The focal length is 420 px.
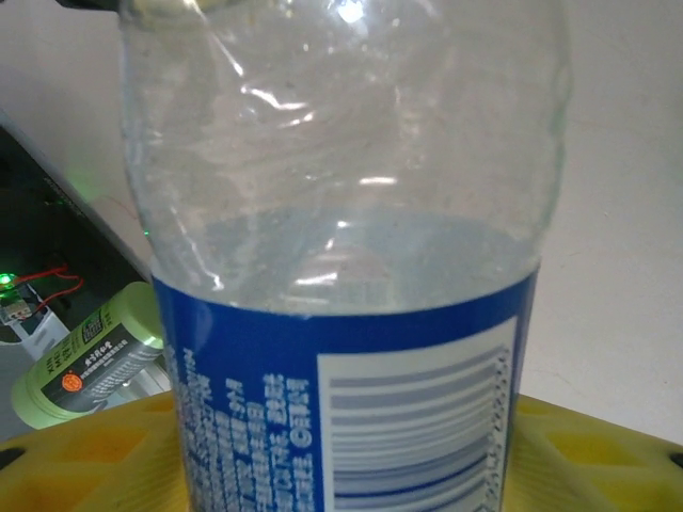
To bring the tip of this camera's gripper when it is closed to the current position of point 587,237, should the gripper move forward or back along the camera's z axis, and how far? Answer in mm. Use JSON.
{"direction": "forward", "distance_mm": 141}

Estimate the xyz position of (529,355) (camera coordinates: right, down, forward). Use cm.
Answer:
(11.2, 5.8, 24.4)

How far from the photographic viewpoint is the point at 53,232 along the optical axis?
0.311m

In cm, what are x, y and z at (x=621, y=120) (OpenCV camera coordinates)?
(15.5, -7.5, 22.9)

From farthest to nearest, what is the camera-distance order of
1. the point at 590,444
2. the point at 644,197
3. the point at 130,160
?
the point at 130,160, the point at 644,197, the point at 590,444

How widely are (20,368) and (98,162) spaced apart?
0.189m

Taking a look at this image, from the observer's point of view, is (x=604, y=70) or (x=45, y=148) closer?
(x=604, y=70)

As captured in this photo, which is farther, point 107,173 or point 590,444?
point 107,173

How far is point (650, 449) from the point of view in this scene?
0.212 feet

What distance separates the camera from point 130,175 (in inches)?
11.79

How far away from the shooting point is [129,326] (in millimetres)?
257

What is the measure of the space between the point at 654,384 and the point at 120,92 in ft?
1.286

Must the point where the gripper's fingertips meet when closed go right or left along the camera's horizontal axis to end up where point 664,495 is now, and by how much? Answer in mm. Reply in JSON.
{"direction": "right", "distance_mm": 44}

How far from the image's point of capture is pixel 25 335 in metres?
0.340

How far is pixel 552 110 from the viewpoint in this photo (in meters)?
0.237

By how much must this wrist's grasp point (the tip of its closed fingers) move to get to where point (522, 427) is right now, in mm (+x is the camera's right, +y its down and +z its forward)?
(30, -4, -22)

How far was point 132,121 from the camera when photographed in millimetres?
297

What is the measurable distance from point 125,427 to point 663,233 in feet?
0.874

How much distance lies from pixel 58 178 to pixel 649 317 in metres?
0.410

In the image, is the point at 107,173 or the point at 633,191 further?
the point at 107,173

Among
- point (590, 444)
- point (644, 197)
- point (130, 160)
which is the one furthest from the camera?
point (130, 160)

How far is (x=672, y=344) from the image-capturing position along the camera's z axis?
0.743ft

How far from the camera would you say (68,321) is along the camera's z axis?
320mm

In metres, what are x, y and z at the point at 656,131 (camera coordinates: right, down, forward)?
(0.172, -0.067, 0.225)

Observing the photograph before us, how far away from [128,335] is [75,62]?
0.214 meters

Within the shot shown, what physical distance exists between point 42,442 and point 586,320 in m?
0.254

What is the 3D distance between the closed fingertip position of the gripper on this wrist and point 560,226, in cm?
19.7
